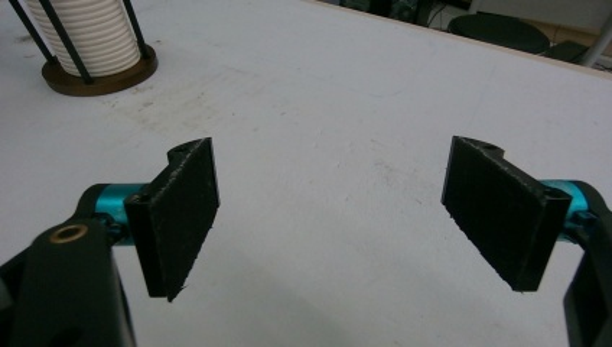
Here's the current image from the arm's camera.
[request] How much farther from the viewer is the holder at x=101, y=77 than the point at x=163, y=275, in inches? Digits only.
[reply] 8.9
[request] How far are the holder at x=101, y=77 and the point at x=534, y=145 from each other, in inches? Digits only.
[reply] 15.7
[request] Kindly provide the distance between the point at x=553, y=236 and the point at x=246, y=279. [inches] Digits only.
[reply] 5.6
[request] What distance separates the point at x=449, y=328 from the camera, in inches? Digits only.
[reply] 6.3
[request] Which is more close to camera, the point at x=534, y=145 or the point at x=246, y=279?
[reply] point at x=246, y=279
[request] Is the point at x=553, y=236 nearer to the camera than the point at x=64, y=171, or the other way round?
[reply] point at x=553, y=236
[request] What is the depth value of the point at x=26, y=155, in inches? Digits only.
[reply] 9.4
